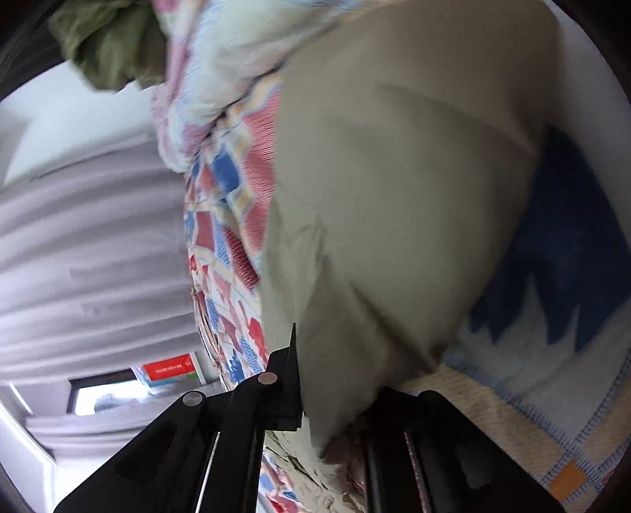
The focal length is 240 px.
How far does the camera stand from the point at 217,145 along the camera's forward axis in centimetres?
33.5

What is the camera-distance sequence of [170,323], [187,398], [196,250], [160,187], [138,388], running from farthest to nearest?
[138,388]
[170,323]
[160,187]
[196,250]
[187,398]

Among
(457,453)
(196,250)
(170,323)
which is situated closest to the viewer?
(457,453)

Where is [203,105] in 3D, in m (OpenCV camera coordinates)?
(-0.125, -0.195, 0.220)

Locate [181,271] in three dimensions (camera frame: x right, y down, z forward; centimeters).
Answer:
(-55.1, 0.6, 95.2)

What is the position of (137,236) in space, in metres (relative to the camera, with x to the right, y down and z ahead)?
(-0.706, -0.137, 0.813)

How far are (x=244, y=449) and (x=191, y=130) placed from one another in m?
0.44

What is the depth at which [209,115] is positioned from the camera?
0.822 ft

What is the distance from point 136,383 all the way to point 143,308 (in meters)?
1.11

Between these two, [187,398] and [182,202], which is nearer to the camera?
[187,398]

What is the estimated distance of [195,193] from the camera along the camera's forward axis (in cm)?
63.3

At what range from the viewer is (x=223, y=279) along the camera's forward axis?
1.602 ft

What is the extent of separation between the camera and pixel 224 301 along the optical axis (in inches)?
23.40

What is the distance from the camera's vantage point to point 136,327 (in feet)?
2.86

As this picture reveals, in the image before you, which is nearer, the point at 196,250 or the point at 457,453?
the point at 457,453

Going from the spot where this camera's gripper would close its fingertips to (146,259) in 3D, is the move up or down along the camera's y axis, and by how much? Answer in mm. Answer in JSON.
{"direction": "up", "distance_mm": 81}

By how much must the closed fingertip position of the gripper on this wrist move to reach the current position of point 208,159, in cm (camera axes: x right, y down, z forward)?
(-19.2, -24.7, 27.3)

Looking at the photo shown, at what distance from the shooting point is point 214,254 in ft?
1.77

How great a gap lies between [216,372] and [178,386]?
1.095 ft

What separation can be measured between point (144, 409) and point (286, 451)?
1238 millimetres

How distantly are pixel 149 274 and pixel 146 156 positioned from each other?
496 millimetres

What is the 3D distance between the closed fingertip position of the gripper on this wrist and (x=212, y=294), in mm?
669

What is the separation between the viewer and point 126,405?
102.5cm

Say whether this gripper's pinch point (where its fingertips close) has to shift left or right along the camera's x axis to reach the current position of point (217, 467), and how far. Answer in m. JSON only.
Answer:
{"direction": "left", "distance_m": 0.024}

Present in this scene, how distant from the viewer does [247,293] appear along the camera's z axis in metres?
0.36

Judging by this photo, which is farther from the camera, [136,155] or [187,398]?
[136,155]

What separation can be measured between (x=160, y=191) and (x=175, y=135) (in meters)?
0.51
